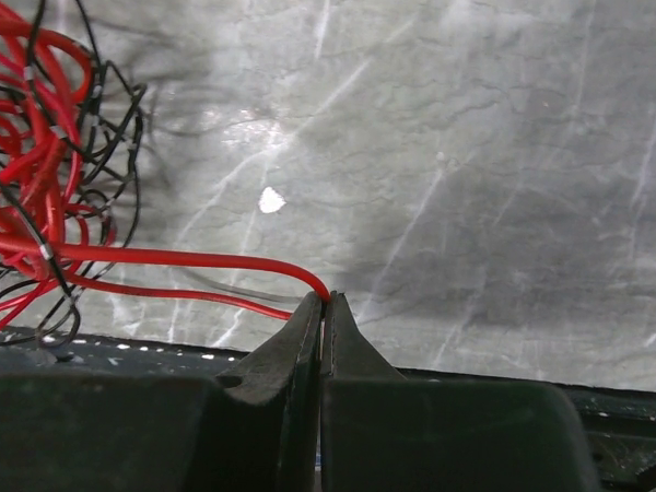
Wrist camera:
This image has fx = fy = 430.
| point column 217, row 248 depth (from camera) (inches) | 6.5 |
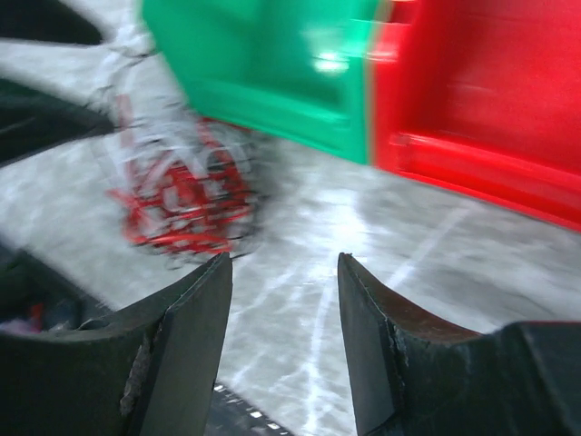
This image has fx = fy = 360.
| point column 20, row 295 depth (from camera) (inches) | 14.9 |
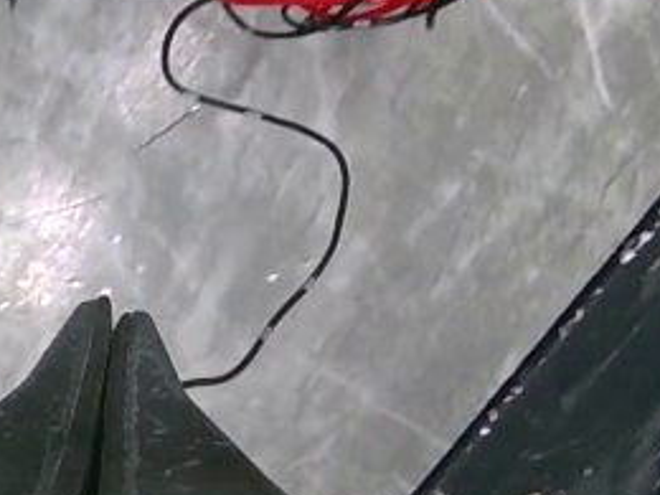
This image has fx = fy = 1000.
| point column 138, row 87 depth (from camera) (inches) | 9.2 |
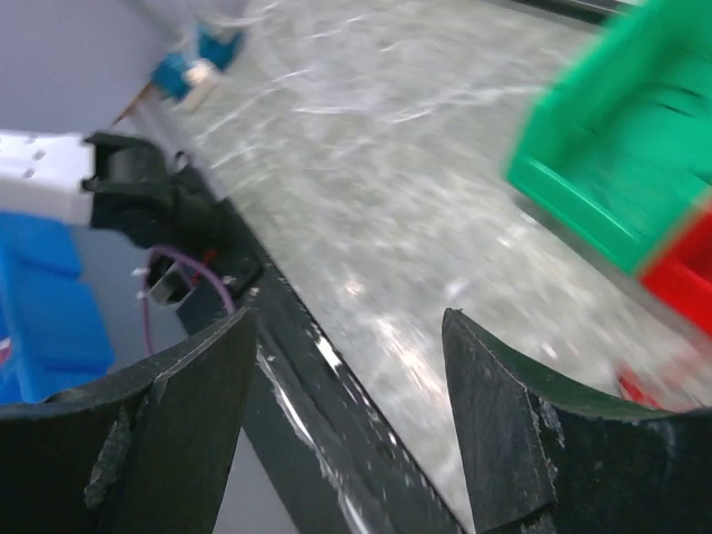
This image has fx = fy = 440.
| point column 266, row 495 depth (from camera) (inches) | 15.2 |
